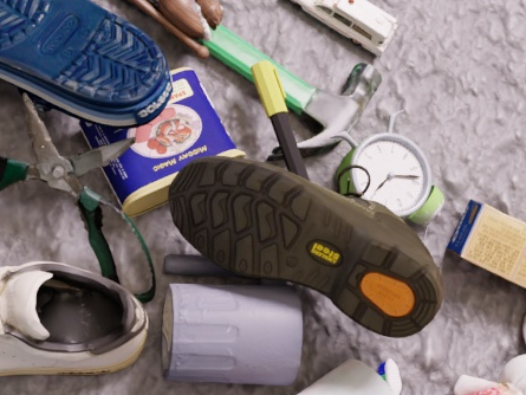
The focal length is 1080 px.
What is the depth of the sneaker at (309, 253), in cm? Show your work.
Edges: (171, 184), (442, 296)
True size across the view ≈ 24.5 cm
Apparent size = √((442 − 171)² + (296 − 184)²) = 293 px
Distance = focal length × true size / apparent size = 1080 × 24.5 / 293 = 90.3 cm
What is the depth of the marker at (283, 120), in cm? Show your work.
Edges: (260, 61), (298, 175)
True size across the view ≈ 10.6 cm
Apparent size = √((298 − 260)² + (175 − 61)²) = 120 px
Distance = focal length × true size / apparent size = 1080 × 10.6 / 120 = 95.4 cm
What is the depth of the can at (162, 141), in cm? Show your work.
Edges: (103, 173), (215, 109)
True size across the view ≈ 11.0 cm
Apparent size = √((215 − 103)² + (173 − 109)²) = 129 px
Distance = focal length × true size / apparent size = 1080 × 11.0 / 129 = 92.1 cm
